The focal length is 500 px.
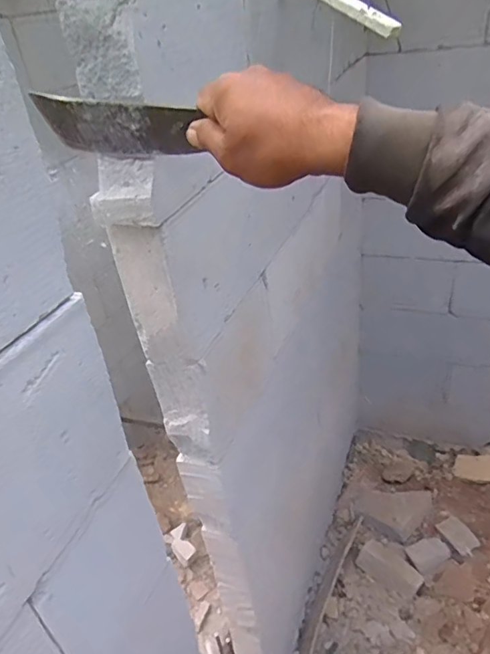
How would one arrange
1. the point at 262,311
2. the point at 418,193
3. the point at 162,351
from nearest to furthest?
the point at 418,193
the point at 162,351
the point at 262,311

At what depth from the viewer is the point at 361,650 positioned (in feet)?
4.727

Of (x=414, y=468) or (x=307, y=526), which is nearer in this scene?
(x=307, y=526)

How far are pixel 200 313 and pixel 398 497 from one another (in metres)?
1.445

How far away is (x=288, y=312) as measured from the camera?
99.4cm

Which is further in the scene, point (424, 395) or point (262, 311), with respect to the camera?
point (424, 395)

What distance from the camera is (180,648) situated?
0.722 meters

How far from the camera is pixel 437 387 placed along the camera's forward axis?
2053 millimetres

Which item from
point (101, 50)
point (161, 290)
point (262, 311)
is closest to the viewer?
point (101, 50)

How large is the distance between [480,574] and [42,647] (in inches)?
59.91

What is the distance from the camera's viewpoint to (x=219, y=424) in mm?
739

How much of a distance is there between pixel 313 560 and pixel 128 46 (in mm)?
1650

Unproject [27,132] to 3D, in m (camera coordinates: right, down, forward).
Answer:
(-0.151, -0.134, 0.355)

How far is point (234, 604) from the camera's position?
101.9cm

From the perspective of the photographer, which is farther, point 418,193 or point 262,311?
point 262,311

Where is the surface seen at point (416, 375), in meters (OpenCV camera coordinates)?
(0.698, 0.202, 2.060)

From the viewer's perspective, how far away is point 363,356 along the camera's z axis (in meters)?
2.077

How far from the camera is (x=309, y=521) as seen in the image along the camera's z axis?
1777 millimetres

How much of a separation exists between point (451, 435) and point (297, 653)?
3.629ft

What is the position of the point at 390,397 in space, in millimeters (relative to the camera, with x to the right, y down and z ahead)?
(619, 303, 2135)

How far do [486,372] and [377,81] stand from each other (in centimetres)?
112.9

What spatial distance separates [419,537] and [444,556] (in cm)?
11.3

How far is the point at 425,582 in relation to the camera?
5.154ft
